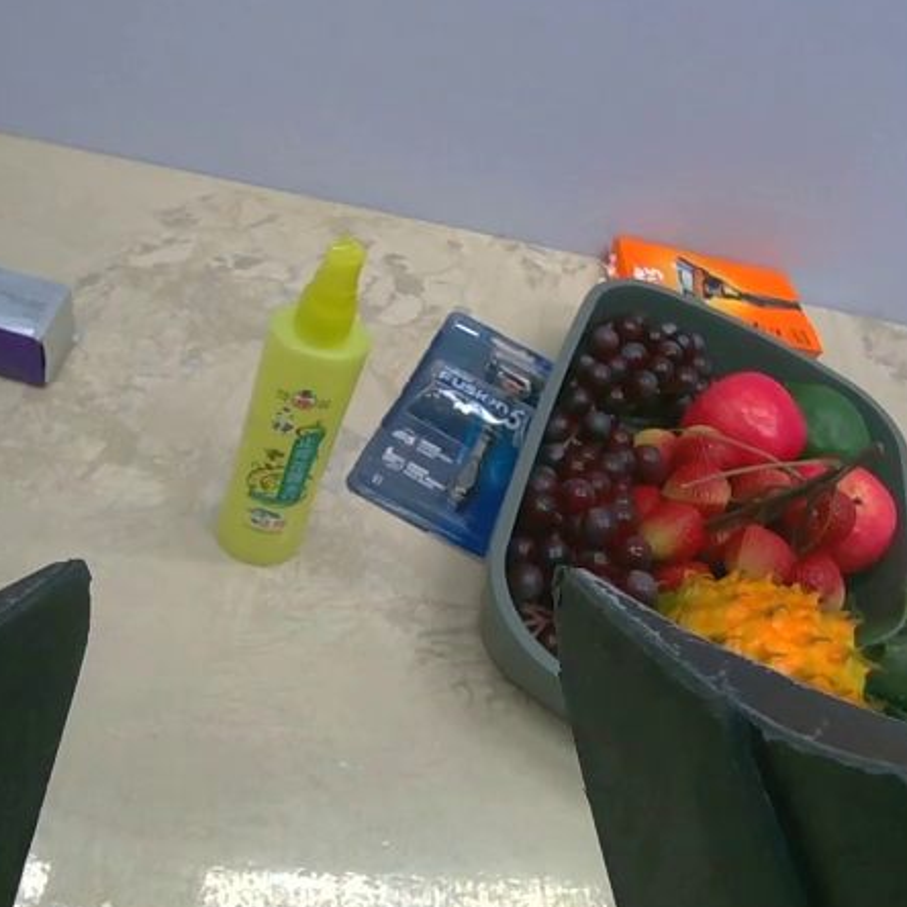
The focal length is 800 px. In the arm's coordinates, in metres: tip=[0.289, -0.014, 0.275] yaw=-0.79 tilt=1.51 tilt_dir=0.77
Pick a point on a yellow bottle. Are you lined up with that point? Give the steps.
Yellow bottle: at (315, 350)
Spot straight below the gripper: (200, 871)
Error right in the picture ≈ 0.013 m
Error up in the picture ≈ 0.160 m
Picture right, in the arm's axes = (cos(yaw), sin(yaw)) = (cos(-0.79), sin(-0.79)) = (0.704, -0.710)
Picture up, in the arm's axes = (-sin(yaw), cos(yaw)) = (0.710, 0.704)
Move = error right · picture right + error up · picture up = 0.013 · (0.704, -0.710) + 0.160 · (0.710, 0.704) = (0.123, 0.103) m
Goal = tip + move = (0.289, -0.014) + (0.123, 0.103) = (0.412, 0.089) m
Length of the move = √(0.123² + 0.103²) = 0.160 m
Lined up (within 0.02 m)? 0.160 ≥ 0.02, so no
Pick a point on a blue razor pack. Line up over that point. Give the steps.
Blue razor pack: at (438, 462)
Spot straight below the gripper: (200, 871)
Error right in the picture ≈ 0.125 m
Error up in the picture ≈ 0.245 m
Picture right, in the arm's axes = (cos(yaw), sin(yaw)) = (cos(-0.79), sin(-0.79)) = (0.704, -0.710)
Picture up, in the arm's axes = (-sin(yaw), cos(yaw)) = (0.710, 0.704)
Move = error right · picture right + error up · picture up = 0.125 · (0.704, -0.710) + 0.245 · (0.710, 0.704) = (0.262, 0.084) m
Goal = tip + move = (0.289, -0.014) + (0.262, 0.084) = (0.551, 0.070) m
Length of the move = √(0.262² + 0.084²) = 0.275 m
Lined up already (within 0.02 m)? 0.275 ≥ 0.02, so no
